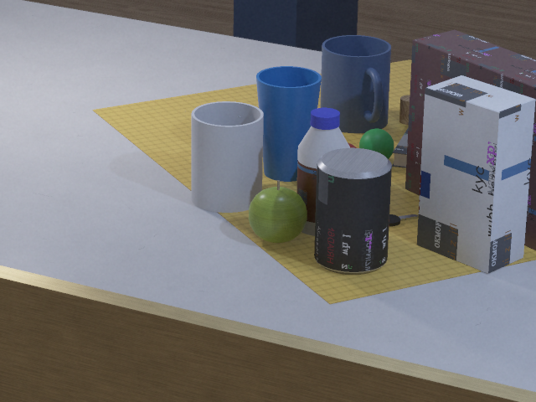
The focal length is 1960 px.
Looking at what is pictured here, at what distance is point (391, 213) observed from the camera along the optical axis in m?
2.101

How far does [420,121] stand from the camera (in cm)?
211.5

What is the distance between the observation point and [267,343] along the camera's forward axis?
1.520 meters

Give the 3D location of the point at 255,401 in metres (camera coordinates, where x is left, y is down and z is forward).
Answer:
(0.010, 0.158, 1.545)

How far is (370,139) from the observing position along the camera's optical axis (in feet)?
7.250

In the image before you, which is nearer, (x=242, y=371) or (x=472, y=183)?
(x=242, y=371)

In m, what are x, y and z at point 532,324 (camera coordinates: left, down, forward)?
(-0.251, 0.117, 1.864)

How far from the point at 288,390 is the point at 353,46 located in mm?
900

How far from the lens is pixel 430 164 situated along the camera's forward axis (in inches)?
77.94

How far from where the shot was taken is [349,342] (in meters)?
1.822

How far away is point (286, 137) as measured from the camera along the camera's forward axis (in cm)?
215.1

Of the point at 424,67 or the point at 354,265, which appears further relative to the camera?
the point at 424,67

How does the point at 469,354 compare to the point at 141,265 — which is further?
the point at 141,265

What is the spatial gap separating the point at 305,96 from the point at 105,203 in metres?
0.245

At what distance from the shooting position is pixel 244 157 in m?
2.074

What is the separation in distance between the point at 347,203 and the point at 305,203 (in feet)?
0.388

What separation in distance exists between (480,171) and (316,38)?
2.861 metres

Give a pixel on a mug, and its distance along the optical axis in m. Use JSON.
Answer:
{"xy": [226, 156], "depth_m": 2.069}
